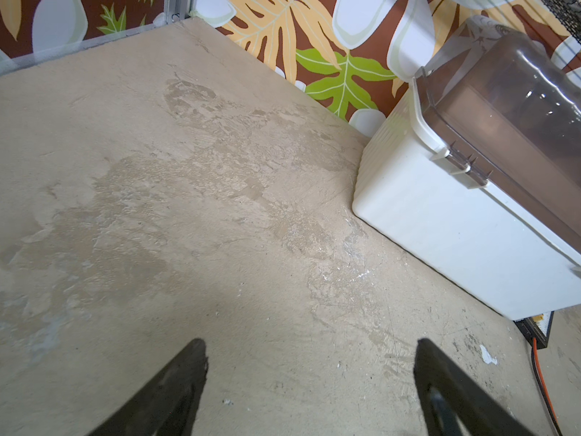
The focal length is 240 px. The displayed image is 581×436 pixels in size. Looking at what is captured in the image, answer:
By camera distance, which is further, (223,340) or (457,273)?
(457,273)

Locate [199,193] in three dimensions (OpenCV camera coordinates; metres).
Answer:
(-0.084, -0.022, 0.239)

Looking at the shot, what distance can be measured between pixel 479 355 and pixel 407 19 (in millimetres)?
475

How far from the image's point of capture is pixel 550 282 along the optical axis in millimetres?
274

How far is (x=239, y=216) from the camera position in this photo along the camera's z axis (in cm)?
24.4

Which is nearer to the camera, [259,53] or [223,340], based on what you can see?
[223,340]

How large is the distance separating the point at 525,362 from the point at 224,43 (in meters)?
0.65

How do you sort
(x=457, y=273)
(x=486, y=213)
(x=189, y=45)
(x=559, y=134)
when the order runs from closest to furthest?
(x=559, y=134), (x=486, y=213), (x=457, y=273), (x=189, y=45)

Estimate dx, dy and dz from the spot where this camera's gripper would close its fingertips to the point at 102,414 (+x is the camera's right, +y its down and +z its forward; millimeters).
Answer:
(-106, 47, 46)

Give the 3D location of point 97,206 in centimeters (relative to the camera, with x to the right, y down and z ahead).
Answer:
(-14.2, -0.8, 19.5)

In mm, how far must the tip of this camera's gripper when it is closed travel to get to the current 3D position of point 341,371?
136

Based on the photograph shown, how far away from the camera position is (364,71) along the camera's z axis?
44.4 centimetres

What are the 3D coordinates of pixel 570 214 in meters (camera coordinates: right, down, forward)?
(0.282, -0.003, 0.222)

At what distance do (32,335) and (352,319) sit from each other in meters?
0.22

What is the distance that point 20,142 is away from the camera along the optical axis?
19.7 cm

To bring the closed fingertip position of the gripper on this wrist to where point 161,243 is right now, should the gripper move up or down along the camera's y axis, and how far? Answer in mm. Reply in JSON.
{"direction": "up", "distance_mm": 32}

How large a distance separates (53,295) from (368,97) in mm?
504

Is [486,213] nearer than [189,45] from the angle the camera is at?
Yes

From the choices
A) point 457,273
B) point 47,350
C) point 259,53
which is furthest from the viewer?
point 259,53

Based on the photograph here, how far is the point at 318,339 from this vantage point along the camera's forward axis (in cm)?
21.1

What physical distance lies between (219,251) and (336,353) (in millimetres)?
130

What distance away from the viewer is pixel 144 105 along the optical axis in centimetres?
26.8

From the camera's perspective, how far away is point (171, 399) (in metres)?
0.07

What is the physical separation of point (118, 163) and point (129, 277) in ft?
0.32

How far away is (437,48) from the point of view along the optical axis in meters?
0.39

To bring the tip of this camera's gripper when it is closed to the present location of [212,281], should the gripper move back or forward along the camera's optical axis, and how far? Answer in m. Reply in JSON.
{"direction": "forward", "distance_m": 0.106}

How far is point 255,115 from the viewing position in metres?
0.35
